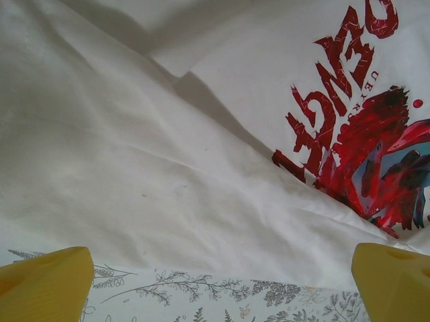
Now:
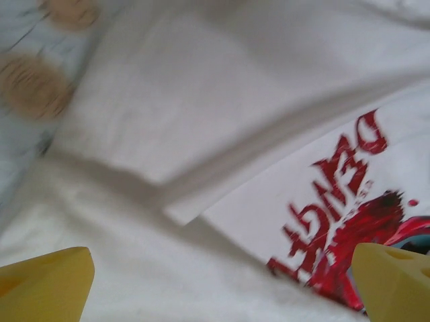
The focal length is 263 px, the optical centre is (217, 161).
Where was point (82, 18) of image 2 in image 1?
out of view
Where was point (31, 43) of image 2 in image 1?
out of view
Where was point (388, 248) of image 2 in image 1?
on the gripper
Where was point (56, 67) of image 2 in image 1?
out of view
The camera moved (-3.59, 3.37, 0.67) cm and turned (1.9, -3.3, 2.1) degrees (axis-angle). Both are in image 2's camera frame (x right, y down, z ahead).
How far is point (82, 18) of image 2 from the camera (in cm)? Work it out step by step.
Same point in image 1: out of view, so can't triangulate
Depth by eye ≈ 11.3 cm
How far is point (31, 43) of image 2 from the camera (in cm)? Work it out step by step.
Same point in image 1: out of view, so can't triangulate
Depth by eye ≈ 10.9 cm
